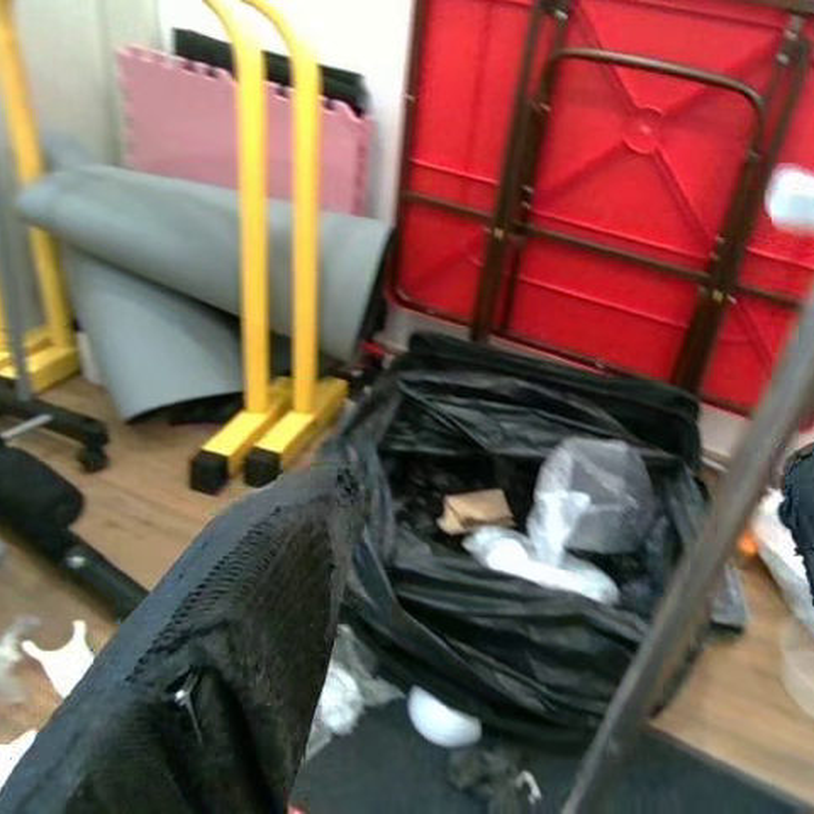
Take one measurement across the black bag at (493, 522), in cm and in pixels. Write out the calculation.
Real span ≈ 46.5 cm
Endpoints: (414, 684), (569, 369)
Span in the image = √((569 − 414)² + (684 − 369)²) = 351 px
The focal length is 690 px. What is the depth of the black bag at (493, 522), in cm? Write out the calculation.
Depth = focal length × real span / span in the image = 690 × 46.5 / 351 = 91.4 cm
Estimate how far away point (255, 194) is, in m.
1.04
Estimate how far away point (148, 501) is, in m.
1.07
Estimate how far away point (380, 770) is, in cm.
76.0
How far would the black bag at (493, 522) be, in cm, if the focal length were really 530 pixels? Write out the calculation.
Depth = focal length × real span / span in the image = 530 × 46.5 / 351 = 70.2 cm
